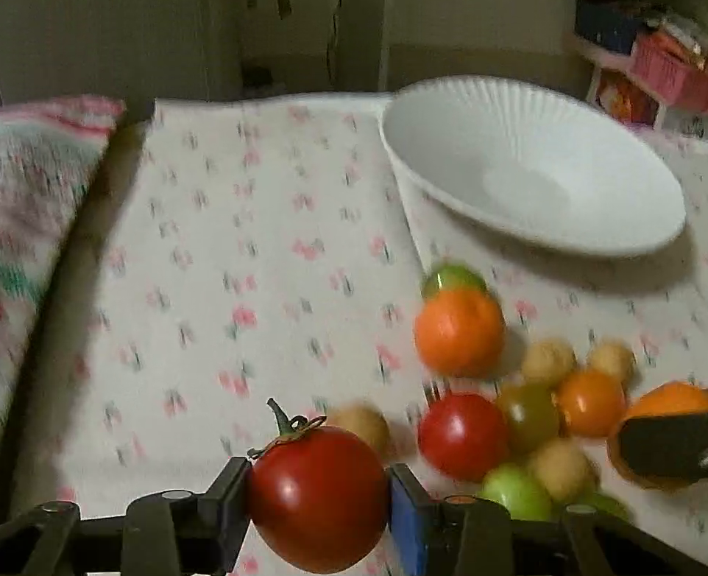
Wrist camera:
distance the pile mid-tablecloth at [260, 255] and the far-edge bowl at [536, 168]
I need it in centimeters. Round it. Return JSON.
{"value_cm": 22}
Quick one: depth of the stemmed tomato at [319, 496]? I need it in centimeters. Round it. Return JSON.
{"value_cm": 12}
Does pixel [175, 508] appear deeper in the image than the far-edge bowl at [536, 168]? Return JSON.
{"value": false}
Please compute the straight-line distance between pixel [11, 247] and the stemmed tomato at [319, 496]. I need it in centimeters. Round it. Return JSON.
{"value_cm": 22}
